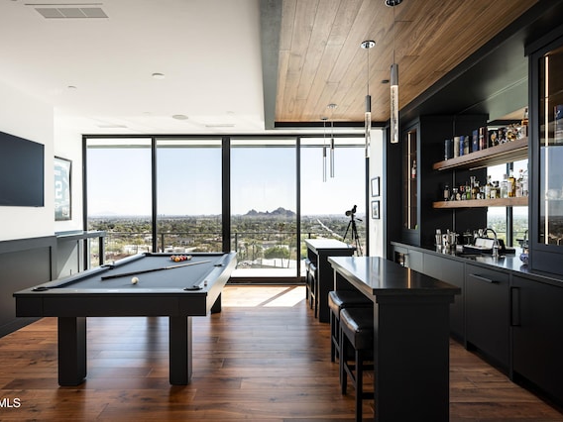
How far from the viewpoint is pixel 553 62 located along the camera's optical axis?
2.46 m

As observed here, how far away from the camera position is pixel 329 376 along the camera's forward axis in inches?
108

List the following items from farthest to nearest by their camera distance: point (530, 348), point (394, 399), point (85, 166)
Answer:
point (85, 166)
point (530, 348)
point (394, 399)

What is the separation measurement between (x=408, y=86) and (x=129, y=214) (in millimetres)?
5113

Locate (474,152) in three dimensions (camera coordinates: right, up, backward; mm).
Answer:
(2006, 616, -3691)

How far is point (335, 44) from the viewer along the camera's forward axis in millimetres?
2787

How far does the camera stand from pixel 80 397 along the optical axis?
2404mm

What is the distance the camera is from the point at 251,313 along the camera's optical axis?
4398mm

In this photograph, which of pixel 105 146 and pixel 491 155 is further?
pixel 105 146

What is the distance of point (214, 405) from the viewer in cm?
233

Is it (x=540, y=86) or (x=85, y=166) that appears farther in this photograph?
(x=85, y=166)

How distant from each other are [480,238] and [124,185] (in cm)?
572

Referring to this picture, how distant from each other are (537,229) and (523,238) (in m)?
1.32

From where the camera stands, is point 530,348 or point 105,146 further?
point 105,146

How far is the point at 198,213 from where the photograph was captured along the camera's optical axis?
20.9 feet

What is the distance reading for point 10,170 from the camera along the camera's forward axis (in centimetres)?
373

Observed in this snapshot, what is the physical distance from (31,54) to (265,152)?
3906 millimetres

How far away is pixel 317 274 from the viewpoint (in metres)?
4.19

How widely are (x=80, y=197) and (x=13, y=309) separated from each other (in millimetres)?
2827

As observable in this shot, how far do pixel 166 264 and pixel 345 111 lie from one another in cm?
310

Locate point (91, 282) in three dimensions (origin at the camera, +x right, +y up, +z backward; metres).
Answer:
(-1.56, -0.59, -2.77)

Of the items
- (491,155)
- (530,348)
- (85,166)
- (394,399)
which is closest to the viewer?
(394,399)

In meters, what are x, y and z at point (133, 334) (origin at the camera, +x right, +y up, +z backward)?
(-1.59, -1.32, -3.65)
